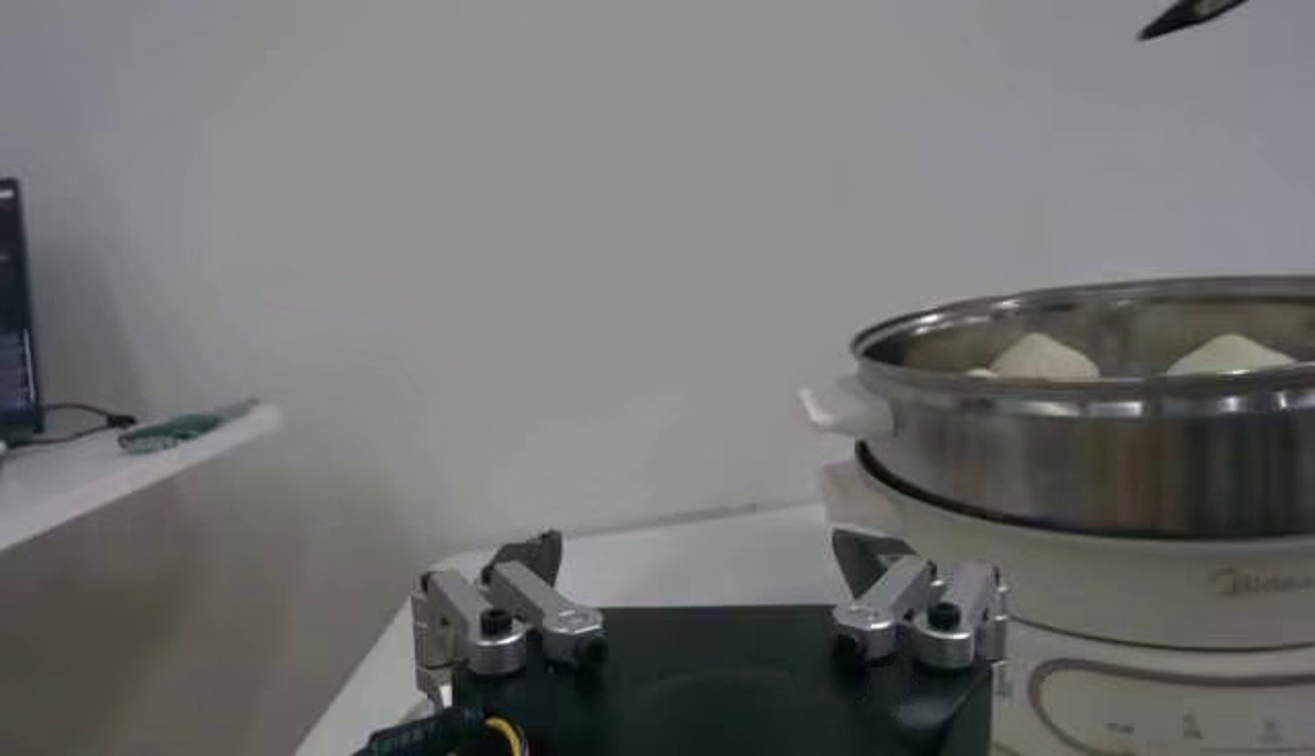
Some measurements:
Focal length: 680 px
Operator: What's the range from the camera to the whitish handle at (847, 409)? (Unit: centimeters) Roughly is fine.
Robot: 39
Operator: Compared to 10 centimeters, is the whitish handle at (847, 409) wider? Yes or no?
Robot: no
